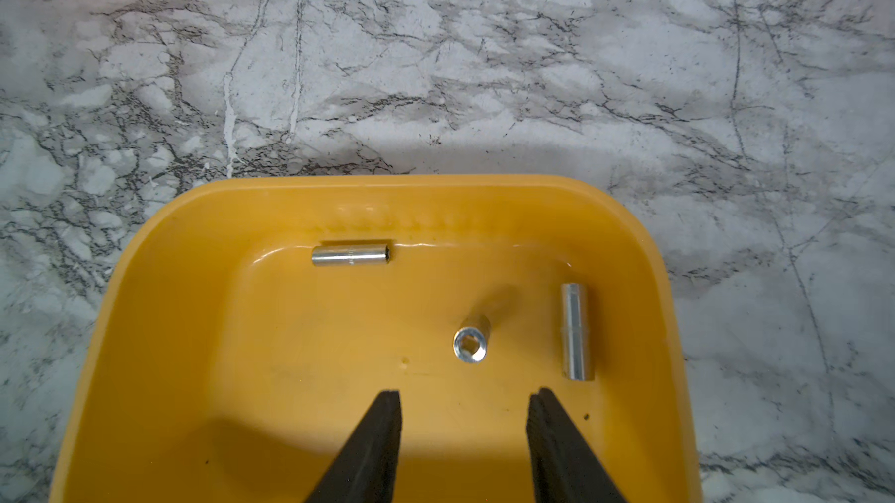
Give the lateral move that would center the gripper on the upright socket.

0.4 cm right.

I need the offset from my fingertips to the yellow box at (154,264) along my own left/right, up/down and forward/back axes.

15.0 cm left, 0.1 cm up and 7.1 cm forward.

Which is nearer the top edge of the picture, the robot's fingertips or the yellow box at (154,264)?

The yellow box at (154,264).

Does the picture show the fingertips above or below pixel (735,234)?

Below.

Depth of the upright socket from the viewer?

18.5 cm.

